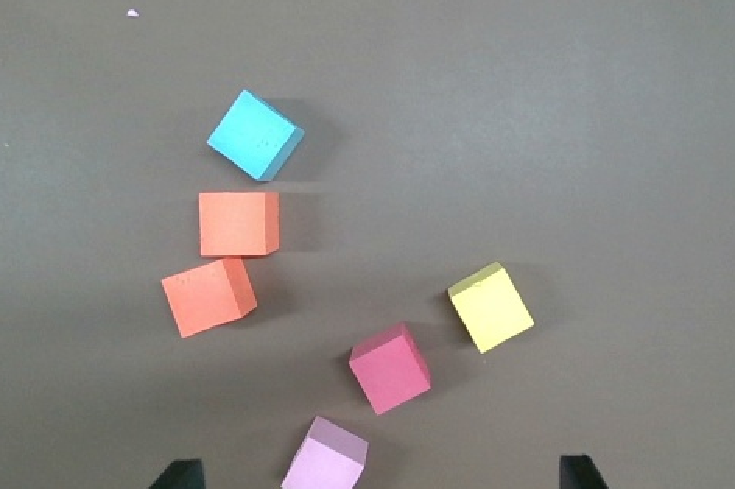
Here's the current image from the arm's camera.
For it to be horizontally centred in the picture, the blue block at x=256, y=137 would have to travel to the right.
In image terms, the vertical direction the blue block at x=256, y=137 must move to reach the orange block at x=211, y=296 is down.
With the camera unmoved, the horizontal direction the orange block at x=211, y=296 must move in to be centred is right.
